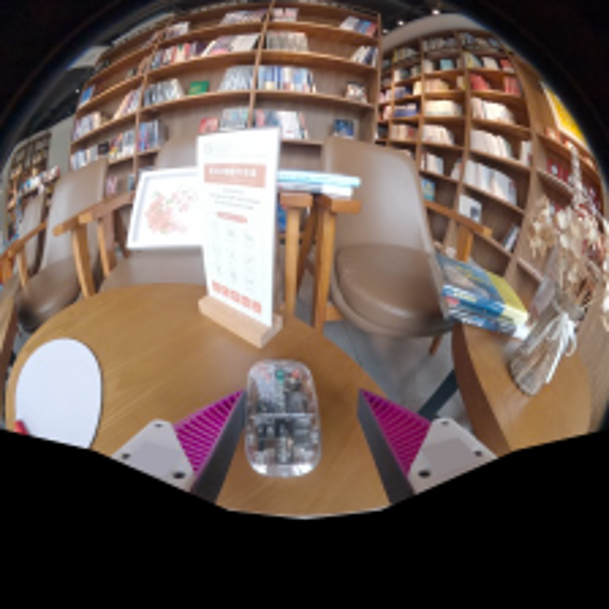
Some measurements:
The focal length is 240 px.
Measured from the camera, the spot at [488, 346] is 29.6 cm away.
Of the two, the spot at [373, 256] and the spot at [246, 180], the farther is the spot at [373, 256].
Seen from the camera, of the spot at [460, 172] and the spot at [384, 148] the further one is the spot at [460, 172].
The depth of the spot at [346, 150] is 75.4 cm.
